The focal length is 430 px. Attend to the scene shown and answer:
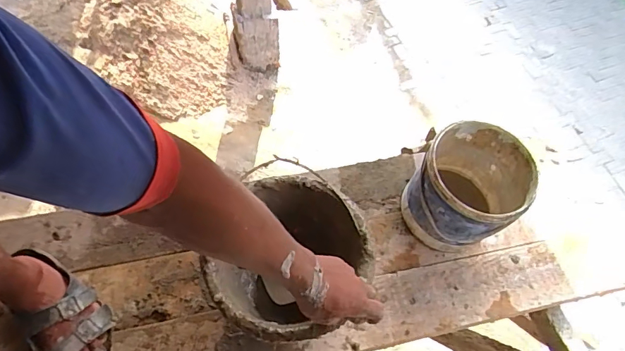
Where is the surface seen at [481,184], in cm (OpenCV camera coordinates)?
(33.9, 1.8, 86.4)

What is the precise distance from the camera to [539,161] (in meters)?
0.933

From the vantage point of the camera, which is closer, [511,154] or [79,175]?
[79,175]

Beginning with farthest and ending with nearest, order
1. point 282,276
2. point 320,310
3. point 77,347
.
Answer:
point 77,347 > point 320,310 > point 282,276

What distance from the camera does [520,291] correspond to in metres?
0.787

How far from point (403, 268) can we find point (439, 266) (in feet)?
0.222

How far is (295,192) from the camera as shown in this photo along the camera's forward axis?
27.78 inches

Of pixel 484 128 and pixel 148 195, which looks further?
pixel 484 128

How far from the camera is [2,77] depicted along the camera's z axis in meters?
0.198

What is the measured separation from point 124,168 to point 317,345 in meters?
0.557

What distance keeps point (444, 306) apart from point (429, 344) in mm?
1909

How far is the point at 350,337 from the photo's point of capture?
2.388ft

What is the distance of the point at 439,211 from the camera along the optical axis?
28.08 inches

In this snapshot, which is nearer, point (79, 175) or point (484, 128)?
point (79, 175)

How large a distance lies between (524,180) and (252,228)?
57.3cm

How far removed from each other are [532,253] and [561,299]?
3.62 inches

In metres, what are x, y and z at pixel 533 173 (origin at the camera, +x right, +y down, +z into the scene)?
(0.362, -0.003, 0.705)

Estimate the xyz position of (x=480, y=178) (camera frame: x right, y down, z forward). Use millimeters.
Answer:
(334, 6, 854)

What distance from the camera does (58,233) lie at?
30.46 inches

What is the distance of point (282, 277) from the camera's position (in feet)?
1.443

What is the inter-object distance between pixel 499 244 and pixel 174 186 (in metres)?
0.719

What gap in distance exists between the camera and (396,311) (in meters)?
0.754

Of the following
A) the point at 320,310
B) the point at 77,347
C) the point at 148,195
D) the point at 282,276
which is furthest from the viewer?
the point at 77,347
